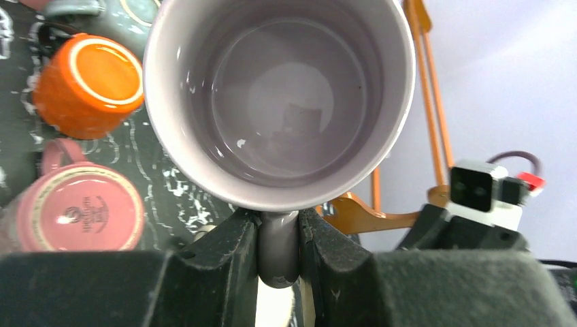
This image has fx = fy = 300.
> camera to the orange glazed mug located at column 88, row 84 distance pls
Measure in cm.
Approx. 27.4 cm.
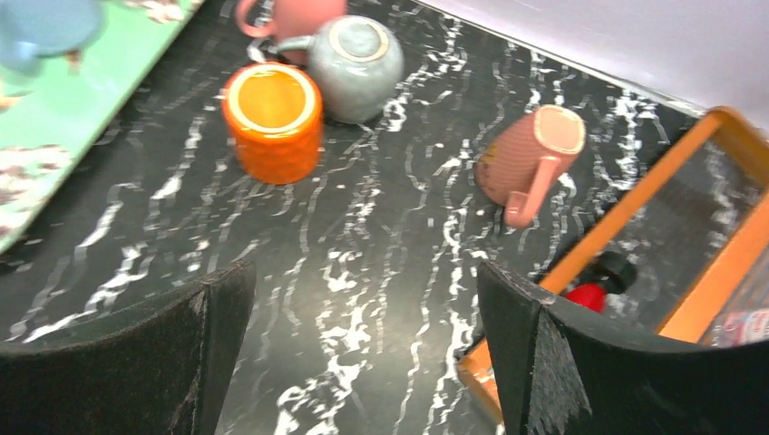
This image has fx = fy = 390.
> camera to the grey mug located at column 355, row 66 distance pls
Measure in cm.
Approx. 36.7 cm.
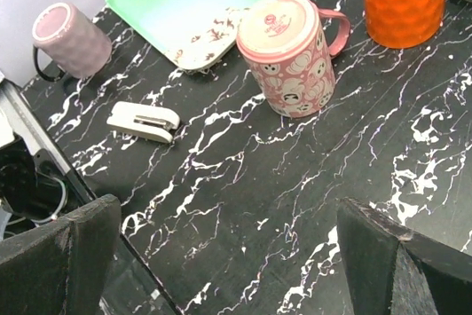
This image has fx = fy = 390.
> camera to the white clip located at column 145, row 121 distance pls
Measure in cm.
Approx. 51.7 cm.
